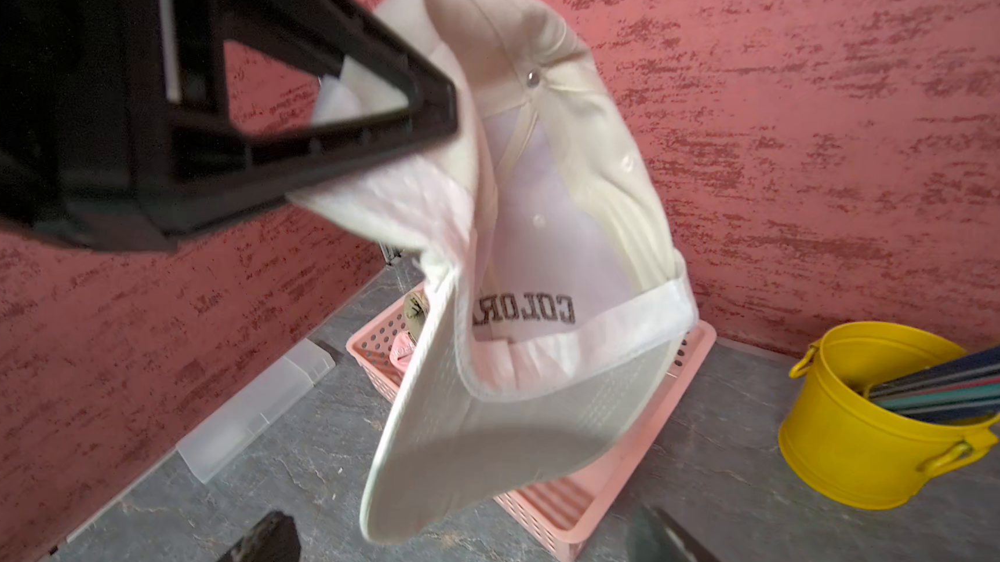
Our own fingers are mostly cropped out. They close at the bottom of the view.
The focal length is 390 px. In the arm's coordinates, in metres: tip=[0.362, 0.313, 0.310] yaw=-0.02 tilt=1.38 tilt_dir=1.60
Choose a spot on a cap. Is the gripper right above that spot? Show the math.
Cap: pixel (541, 241)
Going straight down, the gripper lands: below the image
Offset right in the image: about 0.039 m
Offset up in the image: about 0.119 m
Image right, in the arm's axes = (cos(yaw), sin(yaw)) = (cos(-0.02), sin(-0.02)) = (1.000, -0.020)
Image up, in the arm's axes = (-sin(yaw), cos(yaw)) = (0.020, 1.000)
Move = offset right * image right + offset up * image up = 0.039 * (1.000, -0.020) + 0.119 * (0.020, 1.000) = (0.041, 0.118) m
Goal = tip + move = (0.362, 0.313) + (0.041, 0.118) = (0.403, 0.431) m
Distance to move = sqrt(0.041^2 + 0.118^2) = 0.125 m
Lined up (within 0.02 m)? 0.125 >= 0.02, so no
